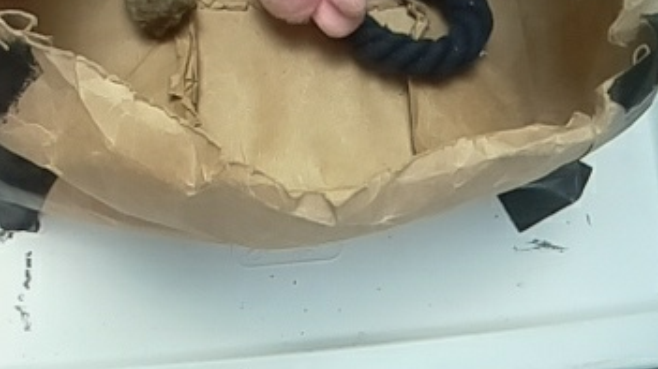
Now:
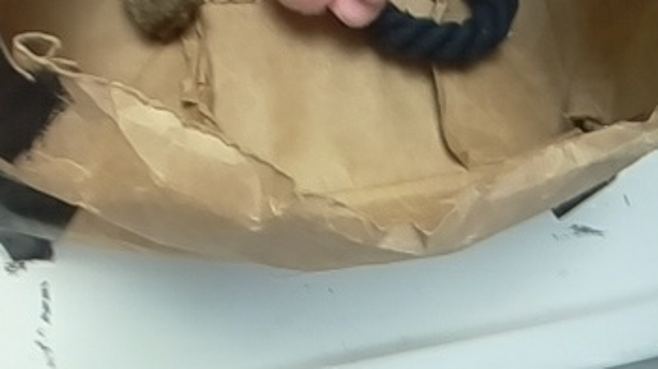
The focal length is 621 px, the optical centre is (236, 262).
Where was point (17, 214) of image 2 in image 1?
[5, 183]
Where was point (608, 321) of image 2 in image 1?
[561, 334]
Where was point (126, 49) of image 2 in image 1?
[125, 44]
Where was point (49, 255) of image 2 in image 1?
[36, 227]
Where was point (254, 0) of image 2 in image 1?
[246, 8]
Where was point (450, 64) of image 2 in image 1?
[425, 78]
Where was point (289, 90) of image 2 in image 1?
[271, 93]
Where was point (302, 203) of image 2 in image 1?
[228, 170]
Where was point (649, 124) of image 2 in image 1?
[565, 128]
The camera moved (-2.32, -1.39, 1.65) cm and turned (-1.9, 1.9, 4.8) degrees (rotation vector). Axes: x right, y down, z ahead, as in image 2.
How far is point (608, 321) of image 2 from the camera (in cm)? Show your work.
Match in image 1: (561, 334)
Lens distortion: too large to triangulate
Depth by eye ≈ 26.3 cm
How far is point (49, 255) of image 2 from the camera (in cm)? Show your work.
Match in image 1: (36, 227)
Lens distortion: small
Corrected for the turn = (36, 227) rotated by (1.9, -1.9, -4.8) degrees = (9, 224)
Parallax in x = 9 − 49 = -40 px
Pixels from centre = 9 − 236 = -227 px
Depth = (focal length × move right − pixels from centre × move ahead) ÷ parallax = (621 × (-2.32) − (-227) × 1.65) ÷ (-40) = (-1440.72 − (-374.55)) ÷ (-40) = -1066.17 ÷ (-40) = 26.7 cm
